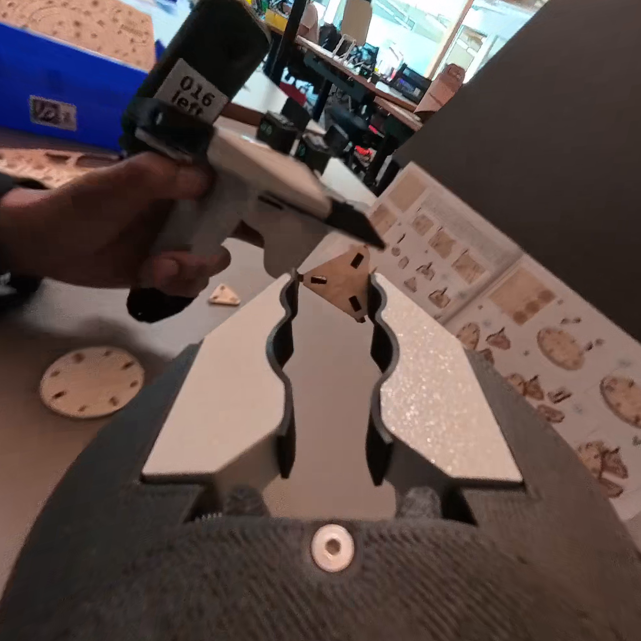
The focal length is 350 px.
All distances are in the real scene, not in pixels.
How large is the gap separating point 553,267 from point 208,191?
279 mm

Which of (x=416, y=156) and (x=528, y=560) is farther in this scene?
(x=416, y=156)

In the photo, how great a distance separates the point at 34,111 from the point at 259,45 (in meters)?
0.313

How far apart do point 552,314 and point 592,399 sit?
2.61 inches

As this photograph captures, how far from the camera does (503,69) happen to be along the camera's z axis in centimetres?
36.6

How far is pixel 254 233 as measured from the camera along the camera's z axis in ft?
0.792

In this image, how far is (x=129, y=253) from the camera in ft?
0.715

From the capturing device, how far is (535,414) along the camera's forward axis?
7.4cm

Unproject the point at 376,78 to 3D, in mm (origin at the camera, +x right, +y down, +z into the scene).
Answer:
(375, -1616, 2242)

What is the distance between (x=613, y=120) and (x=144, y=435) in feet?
1.357

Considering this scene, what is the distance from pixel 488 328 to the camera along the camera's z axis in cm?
29.7

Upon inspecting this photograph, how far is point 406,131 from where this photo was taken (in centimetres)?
214.2

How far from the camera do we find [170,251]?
21.1cm

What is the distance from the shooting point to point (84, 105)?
0.391 m

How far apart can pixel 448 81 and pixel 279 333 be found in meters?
2.420

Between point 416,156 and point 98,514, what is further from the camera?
point 416,156

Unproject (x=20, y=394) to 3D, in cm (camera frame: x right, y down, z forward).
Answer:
(-17.2, 4.1, 21.1)

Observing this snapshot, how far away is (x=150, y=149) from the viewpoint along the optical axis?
0.211 meters

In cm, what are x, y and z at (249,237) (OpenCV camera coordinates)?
(-5.0, -6.0, 24.7)

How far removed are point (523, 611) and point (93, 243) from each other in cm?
23.8
